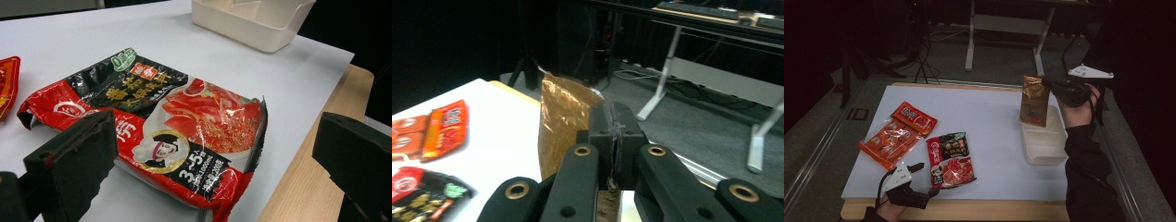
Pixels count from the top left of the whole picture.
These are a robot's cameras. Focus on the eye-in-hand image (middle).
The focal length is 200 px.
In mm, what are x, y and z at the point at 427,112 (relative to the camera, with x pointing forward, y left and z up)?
(522, 418, -4)

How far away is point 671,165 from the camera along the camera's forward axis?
0.211 ft

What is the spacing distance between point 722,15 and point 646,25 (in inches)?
41.54

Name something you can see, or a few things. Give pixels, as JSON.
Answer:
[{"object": "pouch", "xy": [561, 116]}]

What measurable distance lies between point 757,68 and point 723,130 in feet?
1.813

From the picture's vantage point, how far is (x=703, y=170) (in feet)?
3.899

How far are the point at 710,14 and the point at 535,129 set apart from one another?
1051 mm

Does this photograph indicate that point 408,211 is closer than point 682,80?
Yes

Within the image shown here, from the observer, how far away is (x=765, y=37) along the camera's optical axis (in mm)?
778

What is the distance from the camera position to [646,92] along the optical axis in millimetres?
1861

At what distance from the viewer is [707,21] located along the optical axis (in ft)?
2.774

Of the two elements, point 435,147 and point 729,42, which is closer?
point 435,147

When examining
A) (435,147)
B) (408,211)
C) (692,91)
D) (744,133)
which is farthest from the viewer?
(692,91)

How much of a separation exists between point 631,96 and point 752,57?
942 millimetres

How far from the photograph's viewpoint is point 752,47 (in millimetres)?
1441

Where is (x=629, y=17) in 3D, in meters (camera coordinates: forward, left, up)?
(2.006, -0.426, 0.928)

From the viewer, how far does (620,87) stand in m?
1.917

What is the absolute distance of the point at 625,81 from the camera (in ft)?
6.601
